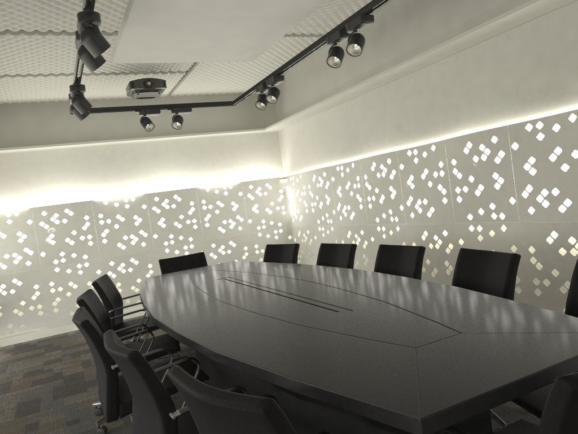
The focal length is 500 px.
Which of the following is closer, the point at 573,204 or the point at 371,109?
the point at 573,204

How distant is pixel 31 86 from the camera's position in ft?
15.4

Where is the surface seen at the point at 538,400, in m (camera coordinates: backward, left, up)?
(-1.60, -0.80, -0.58)

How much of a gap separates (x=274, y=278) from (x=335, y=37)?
1492mm

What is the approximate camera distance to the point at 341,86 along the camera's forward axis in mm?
5162

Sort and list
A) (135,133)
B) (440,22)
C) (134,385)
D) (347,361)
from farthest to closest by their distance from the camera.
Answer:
1. (135,133)
2. (440,22)
3. (134,385)
4. (347,361)

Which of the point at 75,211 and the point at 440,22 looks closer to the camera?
the point at 440,22

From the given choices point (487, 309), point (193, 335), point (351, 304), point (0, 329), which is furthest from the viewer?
point (0, 329)

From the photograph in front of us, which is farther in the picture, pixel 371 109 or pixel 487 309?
pixel 371 109

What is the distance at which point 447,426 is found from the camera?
1.06 meters

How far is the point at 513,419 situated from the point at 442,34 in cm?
278

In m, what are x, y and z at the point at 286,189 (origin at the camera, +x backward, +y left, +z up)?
(-6.55, 0.03, 0.37)

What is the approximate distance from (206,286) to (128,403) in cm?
108

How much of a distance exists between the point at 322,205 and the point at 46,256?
10.0ft

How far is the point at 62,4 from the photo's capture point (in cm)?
306

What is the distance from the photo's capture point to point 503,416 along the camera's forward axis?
2.31m

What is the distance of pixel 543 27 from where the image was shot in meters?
3.07

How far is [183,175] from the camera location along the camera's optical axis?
6141 millimetres

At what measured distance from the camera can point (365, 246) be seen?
17.1ft

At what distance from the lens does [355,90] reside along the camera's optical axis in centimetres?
461

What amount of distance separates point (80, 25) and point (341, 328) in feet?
5.63

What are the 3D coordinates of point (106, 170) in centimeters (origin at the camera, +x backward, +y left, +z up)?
(-576, 210, 54)

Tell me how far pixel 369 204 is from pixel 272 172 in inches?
78.1
